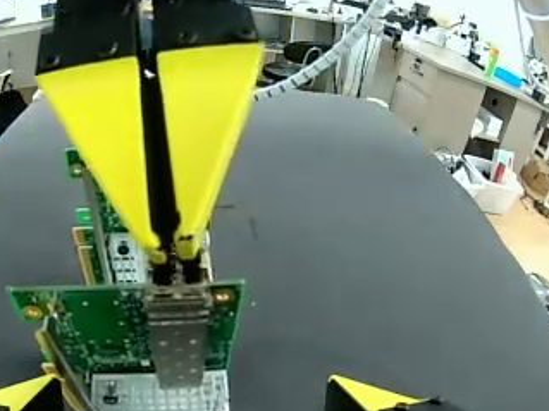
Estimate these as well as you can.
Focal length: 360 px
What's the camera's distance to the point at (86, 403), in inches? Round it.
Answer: 4 inches.
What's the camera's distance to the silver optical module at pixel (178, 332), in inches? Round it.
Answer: 3 inches.
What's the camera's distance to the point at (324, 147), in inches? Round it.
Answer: 20 inches.
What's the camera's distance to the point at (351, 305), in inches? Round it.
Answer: 11 inches.
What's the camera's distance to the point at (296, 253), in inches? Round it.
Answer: 13 inches.
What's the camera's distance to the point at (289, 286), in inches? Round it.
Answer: 12 inches.
